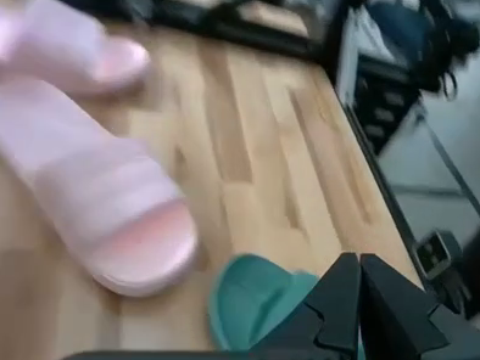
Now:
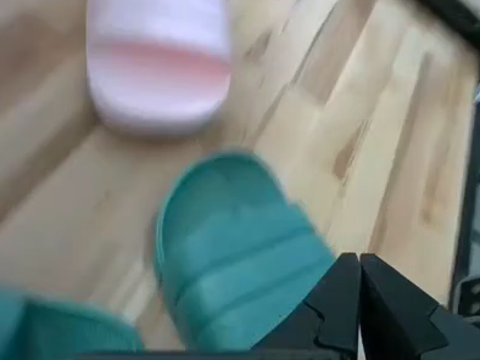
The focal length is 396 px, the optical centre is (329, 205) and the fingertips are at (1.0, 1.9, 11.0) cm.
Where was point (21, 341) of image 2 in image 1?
out of view
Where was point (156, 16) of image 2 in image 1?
[120, 198]
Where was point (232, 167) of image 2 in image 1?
[238, 271]
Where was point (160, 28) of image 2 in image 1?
[129, 206]
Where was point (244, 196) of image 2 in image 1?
[257, 288]
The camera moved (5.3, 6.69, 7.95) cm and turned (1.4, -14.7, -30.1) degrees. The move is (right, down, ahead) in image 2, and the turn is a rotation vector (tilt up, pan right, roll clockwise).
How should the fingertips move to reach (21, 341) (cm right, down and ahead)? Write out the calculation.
Match in image 1: out of view, so can't triangulate
Depth ~ 16.5 cm
Right of the camera ~ -13.0 cm
Down from the camera ~ 5.8 cm
Offset = (right, down, depth) - fingertips = (-13.0, 5.8, 16.5) - (1.0, 1.9, 11.0) = (-14.0, 3.9, 5.5) cm
Is that point where the fingertips would close? no
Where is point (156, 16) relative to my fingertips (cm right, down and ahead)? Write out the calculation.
Match in image 1: (120, 198)
Lens distortion: small
Without the rotation = (120, 198) rotated by (-1.4, 14.7, 30.1) degrees = (259, 138)
Shift in y = 138 - 16 = 122 px
Pixels from centre = 138 - 205 = -67 px
Depth = (focal length * move down - pixels from centre * move ahead) / shift = (396 * 6.69 - (-67) * 7.95) / 122 = (2649.24 - (-532.65)) / 122 = 3181.89 / 122 = 26.1 cm
Right of the camera ~ -11.5 cm
Down from the camera ~ -12.6 cm
Offset = (right, down, depth) - fingertips = (-11.5, -12.6, 26.1) - (1.0, 1.9, 11.0) = (-12.5, -14.5, 15.1) cm
Is that point where the fingertips would close? no
